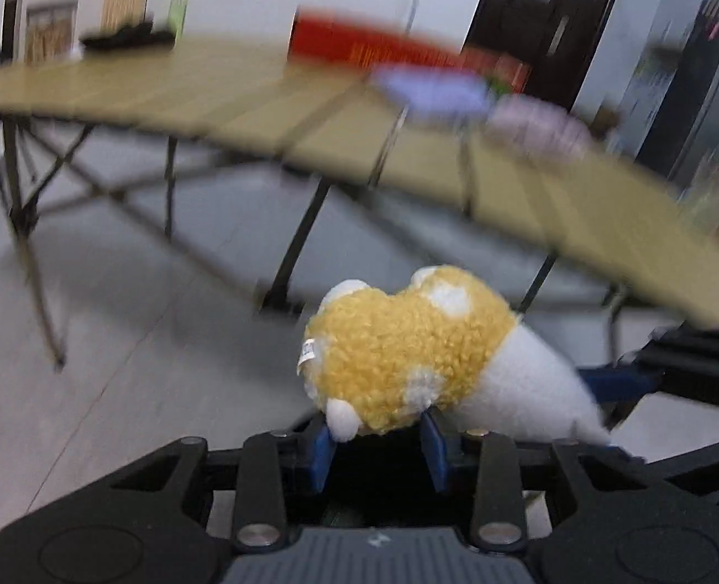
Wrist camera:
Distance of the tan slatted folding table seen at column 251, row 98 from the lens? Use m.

0.314

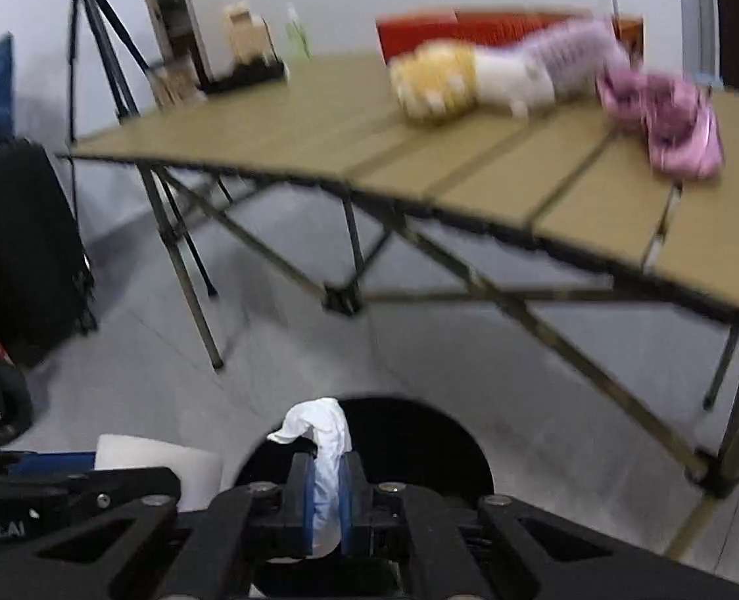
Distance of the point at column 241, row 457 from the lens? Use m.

0.744

